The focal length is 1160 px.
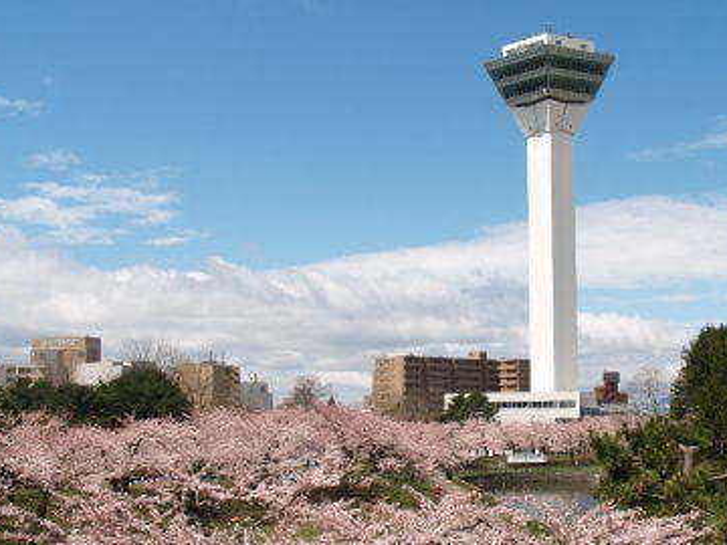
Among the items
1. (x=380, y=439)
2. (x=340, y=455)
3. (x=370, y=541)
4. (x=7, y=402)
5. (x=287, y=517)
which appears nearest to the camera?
(x=370, y=541)

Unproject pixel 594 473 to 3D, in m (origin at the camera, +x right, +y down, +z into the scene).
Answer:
(12.81, 11.13, 64.16)

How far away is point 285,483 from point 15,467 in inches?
320

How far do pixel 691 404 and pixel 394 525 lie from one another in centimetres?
4595

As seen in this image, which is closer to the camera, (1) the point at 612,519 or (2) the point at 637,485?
(1) the point at 612,519

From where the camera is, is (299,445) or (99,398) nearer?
(299,445)

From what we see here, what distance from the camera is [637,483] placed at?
21.2 m

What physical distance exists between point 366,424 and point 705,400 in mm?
14788

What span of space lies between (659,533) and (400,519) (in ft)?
7.99

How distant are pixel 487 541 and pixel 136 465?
22406mm

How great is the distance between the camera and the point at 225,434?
126 feet

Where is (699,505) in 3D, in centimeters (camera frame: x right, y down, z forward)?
(550, 382, 1895)

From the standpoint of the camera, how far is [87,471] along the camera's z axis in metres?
28.5

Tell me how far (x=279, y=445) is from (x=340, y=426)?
2955mm

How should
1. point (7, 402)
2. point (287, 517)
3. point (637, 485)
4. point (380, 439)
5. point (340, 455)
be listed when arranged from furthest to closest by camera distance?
point (7, 402), point (380, 439), point (340, 455), point (637, 485), point (287, 517)

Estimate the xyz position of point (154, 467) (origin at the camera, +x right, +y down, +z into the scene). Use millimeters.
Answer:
(-5777, 5385, 32104)

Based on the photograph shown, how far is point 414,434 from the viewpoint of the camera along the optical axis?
5036 centimetres

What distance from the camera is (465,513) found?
36.8 ft

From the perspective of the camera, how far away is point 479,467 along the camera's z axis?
7383 centimetres

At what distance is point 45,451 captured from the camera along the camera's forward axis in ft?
95.3

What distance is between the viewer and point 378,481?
124 feet

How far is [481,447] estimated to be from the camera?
257ft

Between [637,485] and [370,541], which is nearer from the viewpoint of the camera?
[370,541]
